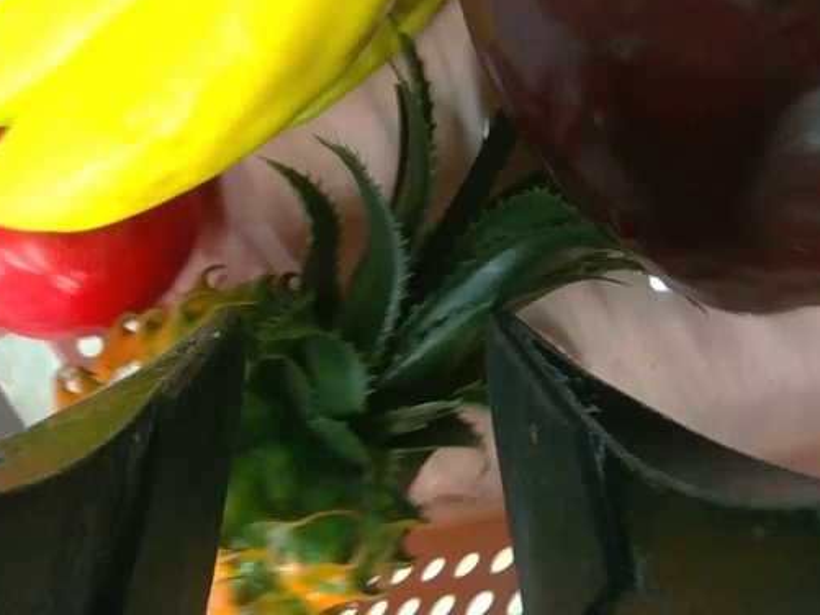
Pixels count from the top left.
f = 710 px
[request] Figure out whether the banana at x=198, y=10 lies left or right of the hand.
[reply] My answer: left.
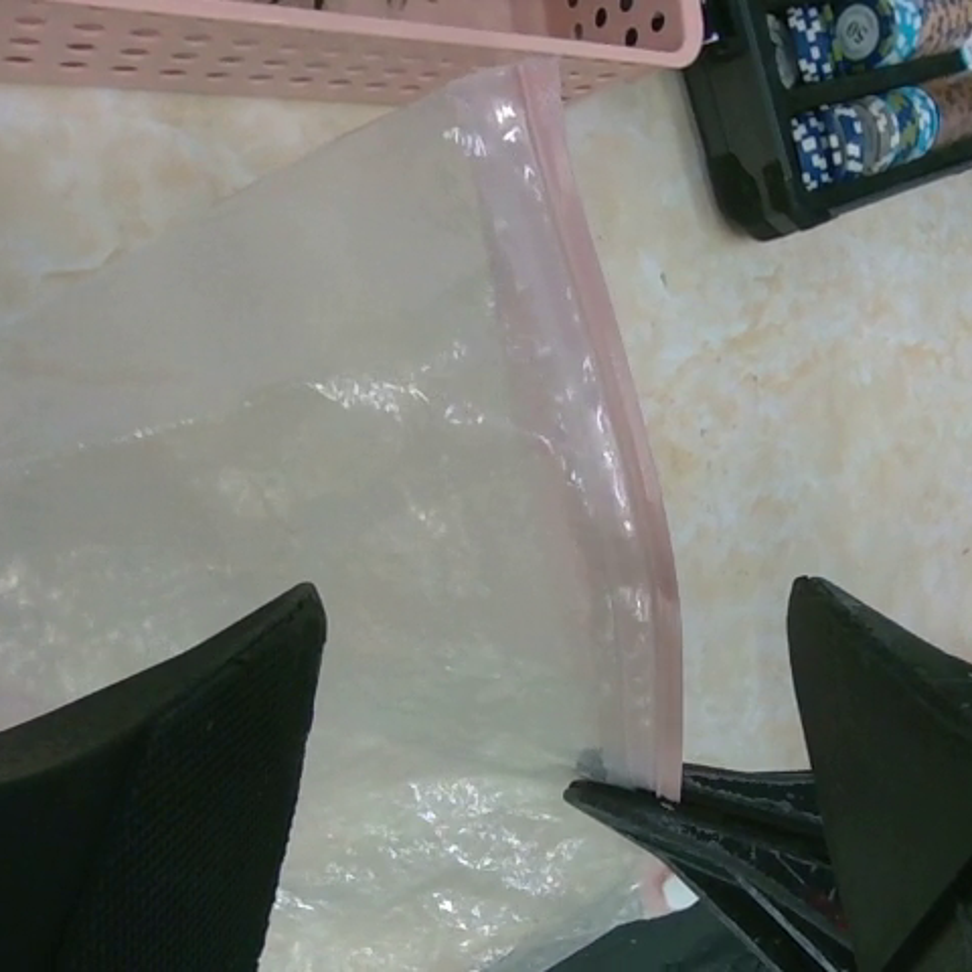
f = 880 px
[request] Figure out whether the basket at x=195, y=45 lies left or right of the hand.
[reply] My answer: left.
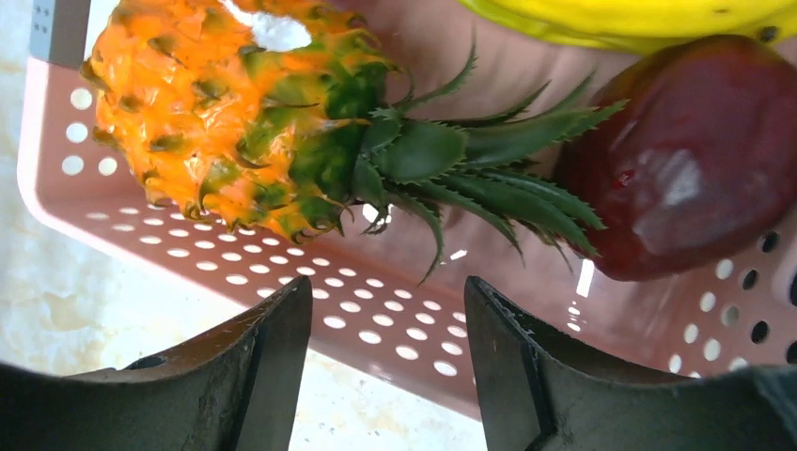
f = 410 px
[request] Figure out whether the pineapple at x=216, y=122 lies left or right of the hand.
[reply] My answer: left.
